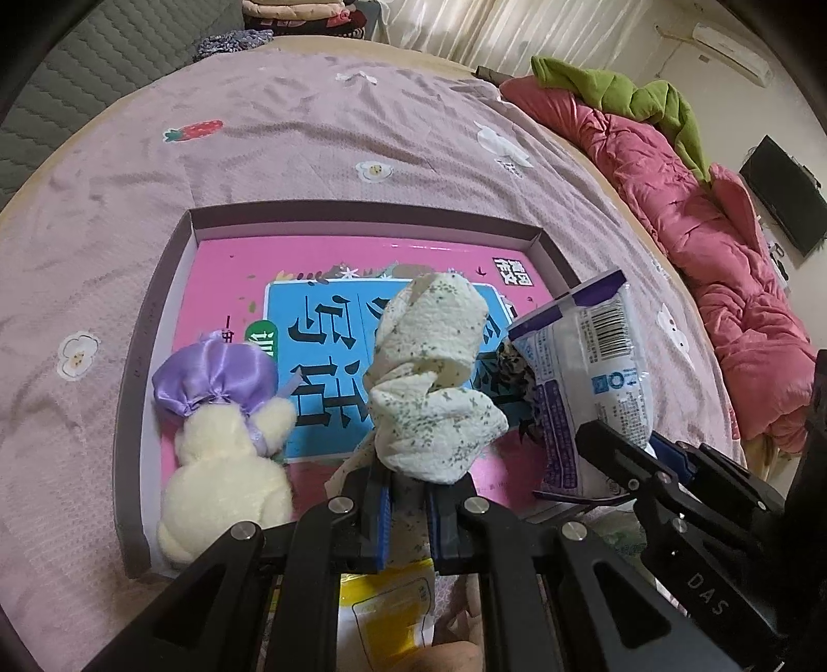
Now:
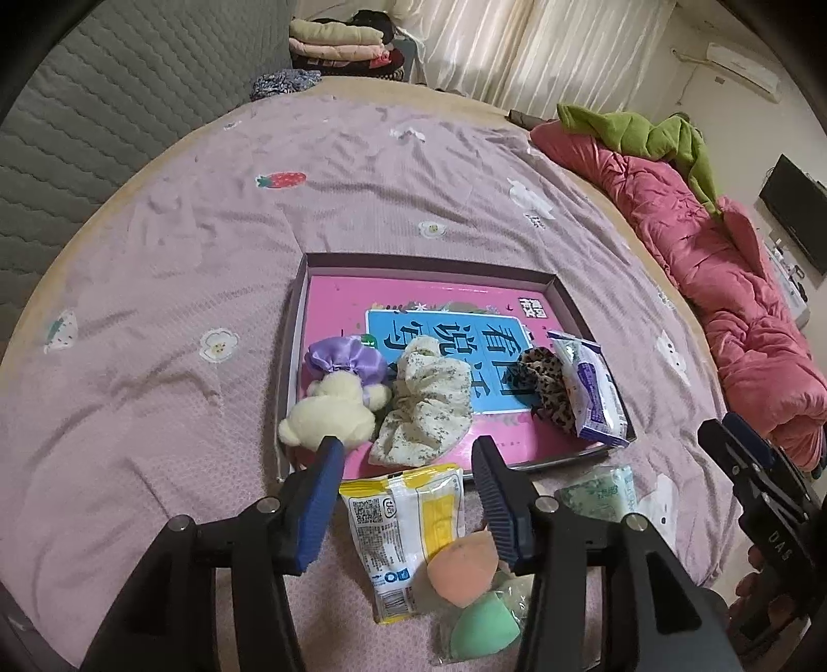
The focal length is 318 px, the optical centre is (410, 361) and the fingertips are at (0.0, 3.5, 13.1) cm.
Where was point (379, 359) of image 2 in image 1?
[258, 364]
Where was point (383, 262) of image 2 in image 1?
[300, 212]
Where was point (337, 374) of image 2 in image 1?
[200, 414]
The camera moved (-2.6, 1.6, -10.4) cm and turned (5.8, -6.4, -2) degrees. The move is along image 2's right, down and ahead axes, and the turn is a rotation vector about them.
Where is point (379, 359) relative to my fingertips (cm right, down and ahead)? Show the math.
Same point in image 1: (258, 364)
Lens distortion: small
With the camera's turn undone = (258, 364) rotated by (-5.8, 6.4, 2) degrees = (298, 391)
Shift in x = 298 - 379 = -81 px
Pixels from centre = 298 - 410 = -112 px
Depth = (focal length × move right - pixels from centre × move ahead) / shift = (318 × (-2.6) - (-112) × (-10.4)) / (-81) = (-826.8 - 1164.8) / (-81) = -1991.6 / (-81) = 24.6 cm
Right of the camera = (x - centre x) × depth / focal length = (379 - 410) × 24.6 / 318 = -2.4 cm
Down from the camera = (y - centre y) × depth / focal length = (359 - 361) × 24.6 / 318 = -0.2 cm
Offset = (right, down, depth) - fingertips = (-2.4, -0.2, 24.6) - (0.0, 3.5, 13.1) = (-2.4, -3.7, 11.5) cm
Would closing now pinch that exact spot? no
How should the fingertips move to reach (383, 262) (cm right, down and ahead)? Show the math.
Same point in image 1: (300, 212)
Lens distortion: too large to triangulate
Depth ≈ 32.3 cm
Right of the camera ≈ -2.8 cm
Down from the camera ≈ -10.5 cm
Offset = (right, down, depth) - fingertips = (-2.8, -10.5, 32.3) - (0.0, 3.5, 13.1) = (-2.8, -14.0, 19.2) cm
Would closing now pinch that exact spot? no
